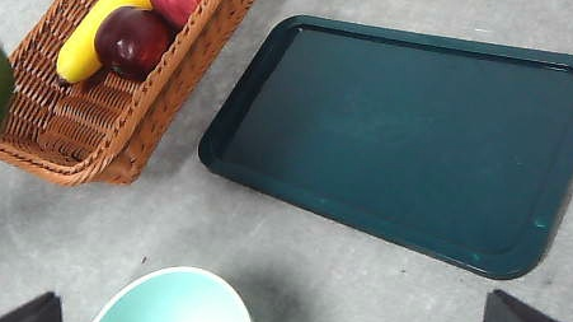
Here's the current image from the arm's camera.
Which image direction, right or left, takes a centred tool toward the basket @ <94, 129>? -> Left
Which way should I slide the crop box to centre the basket @ <94, 129>, right or left? -> Left
If you ran np.flipud on the photo, which side would the tray @ <442, 147> appear on, left or right? -> Right
Which side edge of the image, right or left, would the tray @ <442, 147> reach first if pushed sideways along the shortest route out? -> Right
